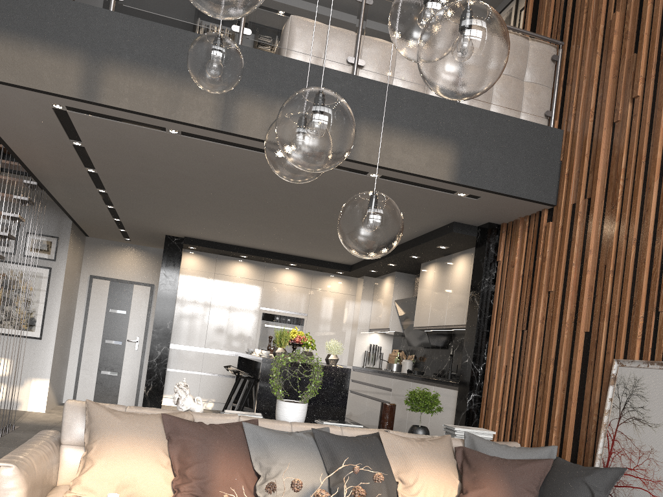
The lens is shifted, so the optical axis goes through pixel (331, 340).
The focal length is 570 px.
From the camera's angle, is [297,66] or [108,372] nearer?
[297,66]

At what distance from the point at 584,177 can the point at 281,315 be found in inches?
208

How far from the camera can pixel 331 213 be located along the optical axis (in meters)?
5.60

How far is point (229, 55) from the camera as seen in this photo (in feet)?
5.98

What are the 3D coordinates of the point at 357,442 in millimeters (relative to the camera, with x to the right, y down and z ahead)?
(153, 595, 3315)

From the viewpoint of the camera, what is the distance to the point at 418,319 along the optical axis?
6.94 meters

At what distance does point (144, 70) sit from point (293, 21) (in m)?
1.12

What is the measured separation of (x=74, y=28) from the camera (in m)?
3.54

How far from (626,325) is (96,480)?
3.24 metres

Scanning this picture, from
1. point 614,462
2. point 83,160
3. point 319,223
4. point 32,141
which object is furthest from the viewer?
point 319,223

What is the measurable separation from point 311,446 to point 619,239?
2429mm

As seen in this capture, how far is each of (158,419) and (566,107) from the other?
3.86 metres

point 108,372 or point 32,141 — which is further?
point 108,372

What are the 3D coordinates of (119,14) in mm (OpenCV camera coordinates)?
(-1351, -2079, 3610)

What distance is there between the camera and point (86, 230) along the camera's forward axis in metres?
8.35

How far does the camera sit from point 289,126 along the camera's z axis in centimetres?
159

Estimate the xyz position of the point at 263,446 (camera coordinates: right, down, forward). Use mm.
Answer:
(-378, 588, 3140)

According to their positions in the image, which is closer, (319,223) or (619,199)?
(619,199)

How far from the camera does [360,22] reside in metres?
4.10

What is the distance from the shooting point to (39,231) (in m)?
7.69

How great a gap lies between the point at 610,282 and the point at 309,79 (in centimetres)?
247

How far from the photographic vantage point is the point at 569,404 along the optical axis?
397 centimetres

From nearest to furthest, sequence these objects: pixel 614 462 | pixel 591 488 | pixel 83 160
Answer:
1. pixel 591 488
2. pixel 614 462
3. pixel 83 160
